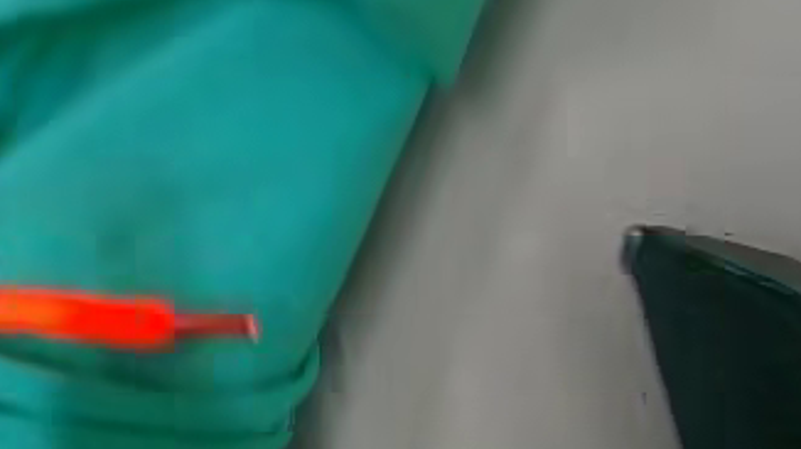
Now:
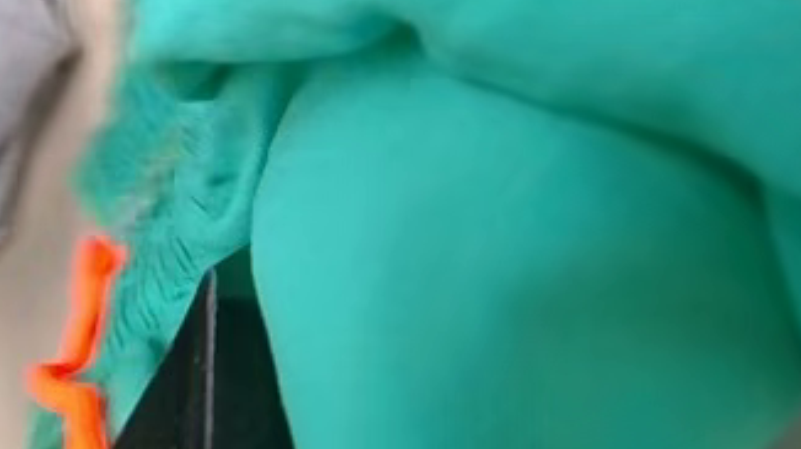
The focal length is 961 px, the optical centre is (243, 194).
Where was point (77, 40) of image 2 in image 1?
out of view
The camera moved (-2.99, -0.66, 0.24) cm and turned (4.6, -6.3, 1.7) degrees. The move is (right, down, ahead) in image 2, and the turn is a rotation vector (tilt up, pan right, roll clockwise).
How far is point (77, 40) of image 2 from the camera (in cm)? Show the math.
Same point in image 1: out of view, so can't triangulate
Depth: about 34.5 cm
